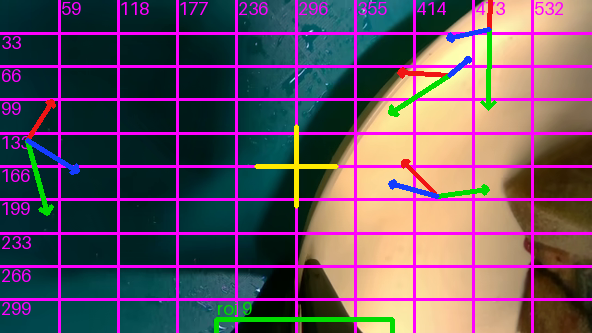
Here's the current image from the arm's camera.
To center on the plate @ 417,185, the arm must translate right.
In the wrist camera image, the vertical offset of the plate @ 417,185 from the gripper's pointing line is 2.3 cm up.
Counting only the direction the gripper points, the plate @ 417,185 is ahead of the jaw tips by 1.7 cm.
